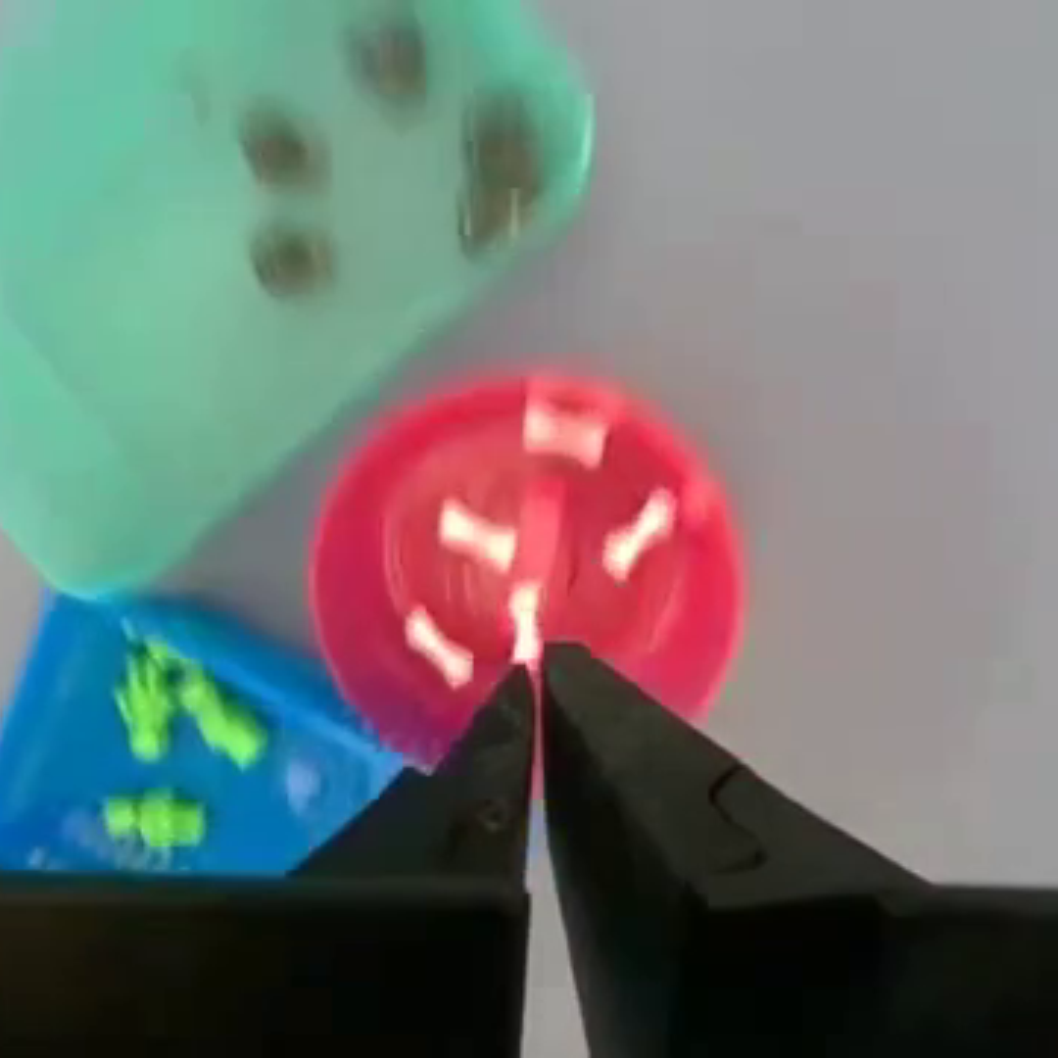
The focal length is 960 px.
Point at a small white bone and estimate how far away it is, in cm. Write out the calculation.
Pixel: (624, 545)
Edge pixels: (605, 567), (673, 498)
Apparent size = sqrt((673 - 605)^2 + (567 - 498)^2) = 97 px
Actual size: about 2.9 cm
Depth = focal length * actual size / apparent size = 960 * 2.9 / 97 = 28.7 cm
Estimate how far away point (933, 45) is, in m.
0.254
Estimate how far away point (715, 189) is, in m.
0.270
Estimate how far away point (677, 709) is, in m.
0.262
